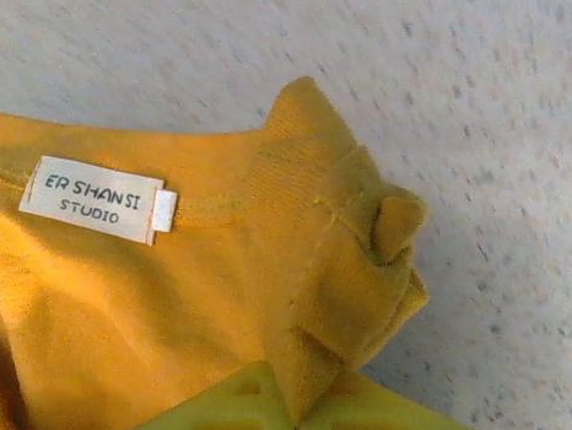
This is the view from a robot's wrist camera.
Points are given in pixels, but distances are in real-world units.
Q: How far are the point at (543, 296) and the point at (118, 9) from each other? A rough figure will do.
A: 11 in
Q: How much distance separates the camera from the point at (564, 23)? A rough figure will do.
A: 7 in
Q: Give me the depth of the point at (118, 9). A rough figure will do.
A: 11 in
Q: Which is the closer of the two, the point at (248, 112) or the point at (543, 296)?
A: the point at (543, 296)
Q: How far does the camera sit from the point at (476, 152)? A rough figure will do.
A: 8 in
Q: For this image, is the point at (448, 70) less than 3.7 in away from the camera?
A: no
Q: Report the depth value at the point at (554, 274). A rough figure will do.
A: 7 in
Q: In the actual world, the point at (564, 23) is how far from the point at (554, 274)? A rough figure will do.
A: 4 in
